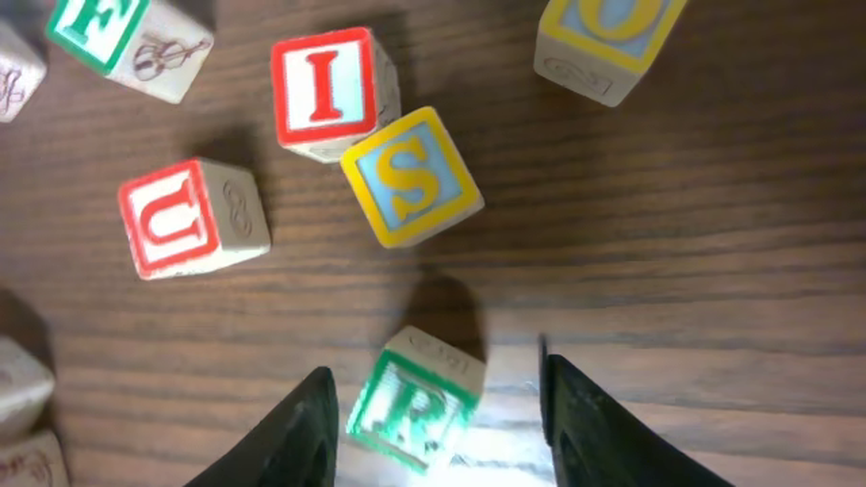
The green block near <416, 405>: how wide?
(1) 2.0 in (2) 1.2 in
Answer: 2
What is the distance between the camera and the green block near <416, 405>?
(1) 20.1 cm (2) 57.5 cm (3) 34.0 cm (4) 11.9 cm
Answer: 4
